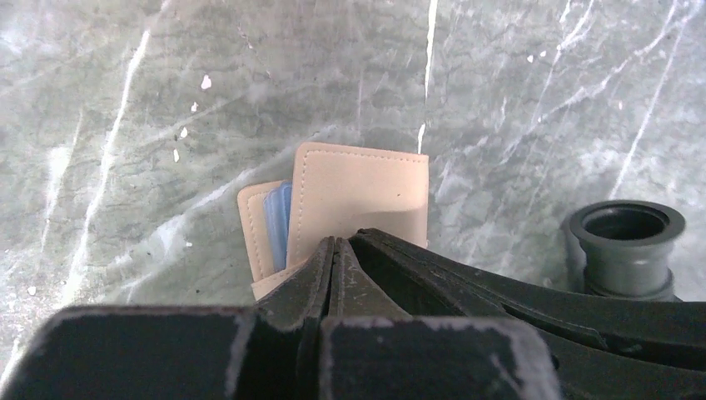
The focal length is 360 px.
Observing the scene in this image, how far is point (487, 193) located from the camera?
20.7 cm

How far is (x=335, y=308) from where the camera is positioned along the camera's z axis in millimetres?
77

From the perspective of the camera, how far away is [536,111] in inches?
8.27

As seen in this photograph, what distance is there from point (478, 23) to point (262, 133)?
0.403ft

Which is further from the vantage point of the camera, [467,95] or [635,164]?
[635,164]

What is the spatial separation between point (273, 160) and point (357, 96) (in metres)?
0.047

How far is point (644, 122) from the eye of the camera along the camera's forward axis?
0.852 feet

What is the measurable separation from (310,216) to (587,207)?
0.194m

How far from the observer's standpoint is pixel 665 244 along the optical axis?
19.1 centimetres

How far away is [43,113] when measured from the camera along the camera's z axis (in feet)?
0.381

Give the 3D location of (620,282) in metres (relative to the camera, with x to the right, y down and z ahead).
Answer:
(0.160, 0.048, 0.212)

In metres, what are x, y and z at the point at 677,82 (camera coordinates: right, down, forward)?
(0.243, -0.090, 0.266)

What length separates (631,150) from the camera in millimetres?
259

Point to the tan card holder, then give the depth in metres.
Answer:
(359, 195), 0.160 metres

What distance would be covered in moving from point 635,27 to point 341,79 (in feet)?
0.702

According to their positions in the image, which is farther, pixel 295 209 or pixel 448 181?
pixel 448 181

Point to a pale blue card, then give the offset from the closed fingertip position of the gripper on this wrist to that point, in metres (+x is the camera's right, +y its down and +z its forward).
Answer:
(278, 218), offset (-0.025, -0.010, 0.003)

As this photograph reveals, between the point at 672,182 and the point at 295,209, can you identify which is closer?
the point at 295,209

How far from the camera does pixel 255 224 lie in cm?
15.2
